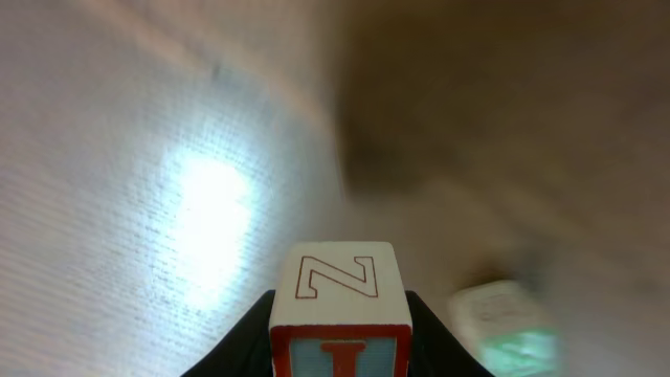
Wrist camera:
Operator: Work out whether the spot at pixel x=88, y=211 or the spot at pixel x=271, y=27 is the more distant one.
Robot: spot at pixel x=88, y=211
Operator: what is distance of the spot at pixel x=623, y=25 to the camera
(Unit: millimetres)
Robot: 124
Operator: Measure the spot at pixel x=623, y=25 to the spot at pixel x=161, y=229, straight line. (Unit: millimetres)
Robot: 199
Operator: Are the camera and the spot at pixel x=609, y=243 separated by more than 100 mm? Answer yes or no.
Robot: Yes.
